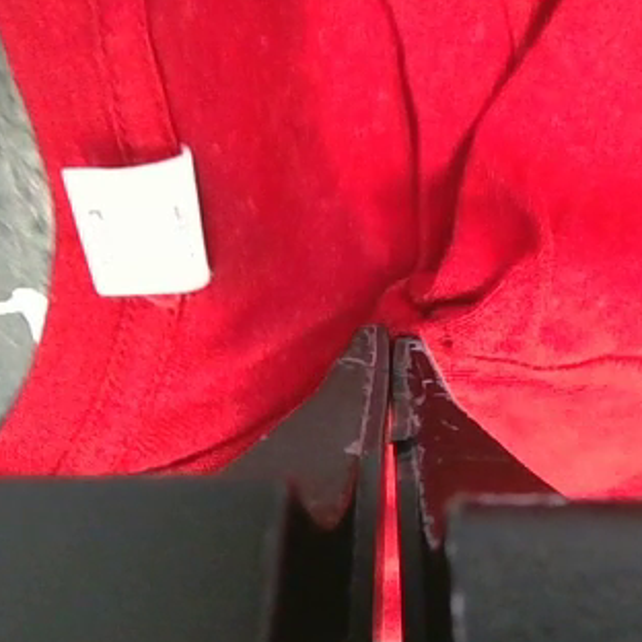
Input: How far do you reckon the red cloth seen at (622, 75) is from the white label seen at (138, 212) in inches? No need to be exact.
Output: About 3 inches apart.
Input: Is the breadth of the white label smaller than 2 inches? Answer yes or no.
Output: yes
